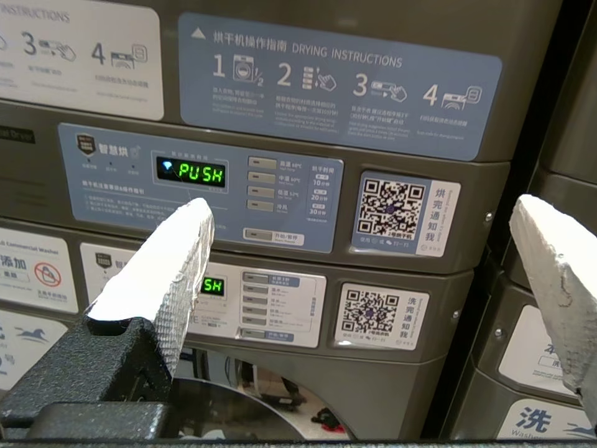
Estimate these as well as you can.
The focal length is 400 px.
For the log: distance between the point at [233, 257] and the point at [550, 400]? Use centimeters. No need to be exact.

41

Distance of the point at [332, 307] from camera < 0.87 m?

yes

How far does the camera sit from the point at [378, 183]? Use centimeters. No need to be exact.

40

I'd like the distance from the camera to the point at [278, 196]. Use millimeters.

411

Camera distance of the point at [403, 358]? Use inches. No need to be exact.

20

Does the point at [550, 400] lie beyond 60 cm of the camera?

no

